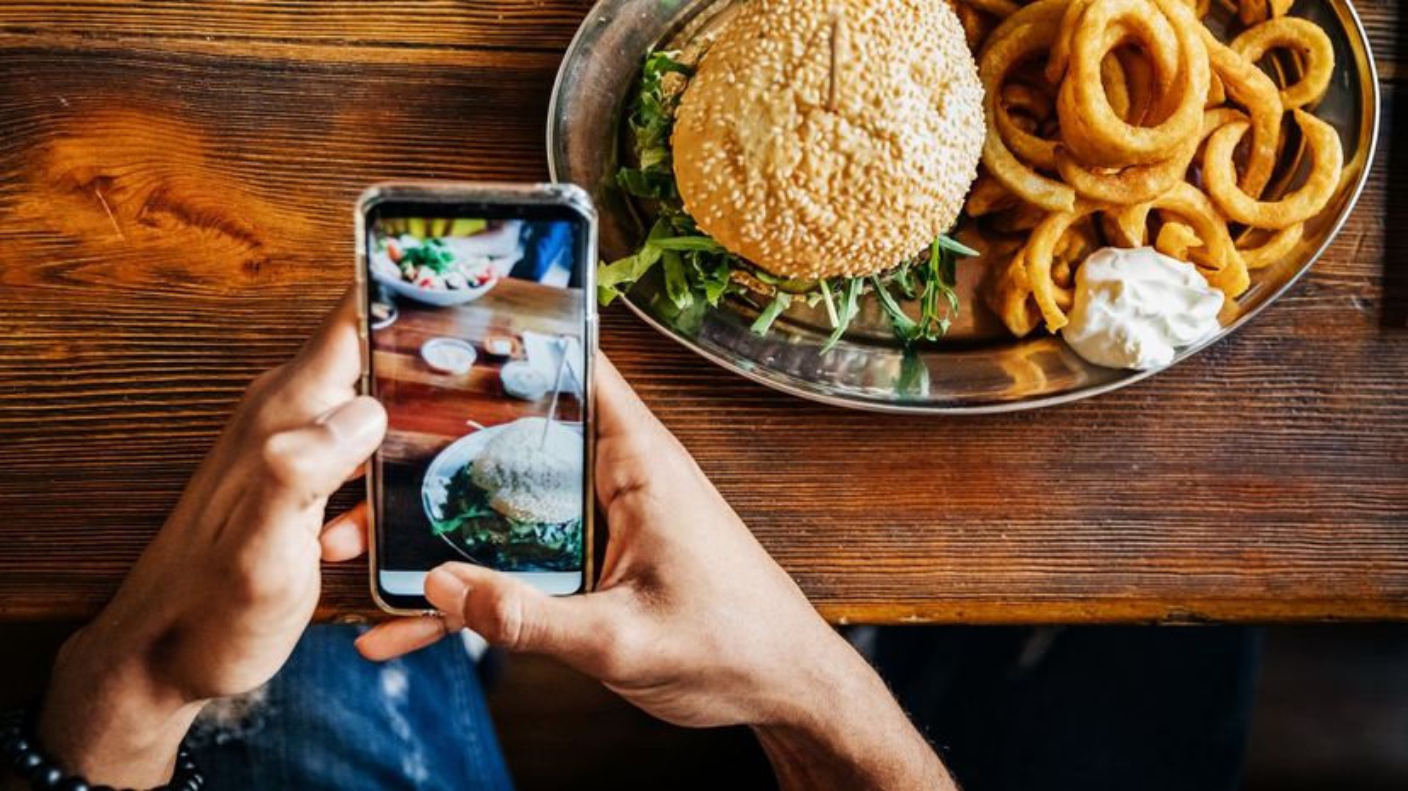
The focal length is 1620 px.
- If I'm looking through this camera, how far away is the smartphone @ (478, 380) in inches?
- 23.0 inches
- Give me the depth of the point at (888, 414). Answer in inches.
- 27.8 inches
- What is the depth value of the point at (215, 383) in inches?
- 27.2 inches
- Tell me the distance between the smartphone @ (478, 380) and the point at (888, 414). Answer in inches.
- 8.0 inches
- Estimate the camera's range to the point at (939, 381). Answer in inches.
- 27.1 inches
